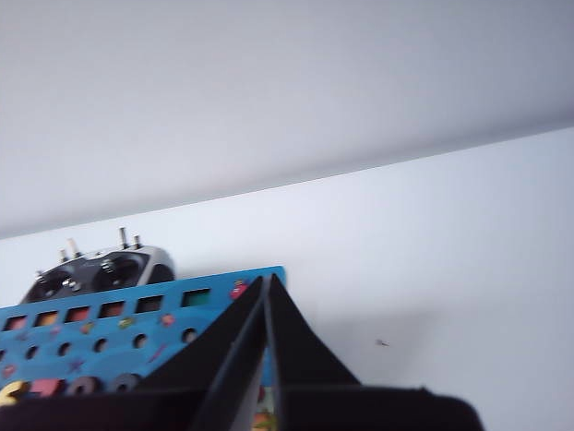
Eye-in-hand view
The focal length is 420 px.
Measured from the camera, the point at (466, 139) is 56 cm away.
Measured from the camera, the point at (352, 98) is 53 cm away.
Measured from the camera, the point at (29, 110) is 57 cm away.
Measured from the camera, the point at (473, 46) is 48 cm away.
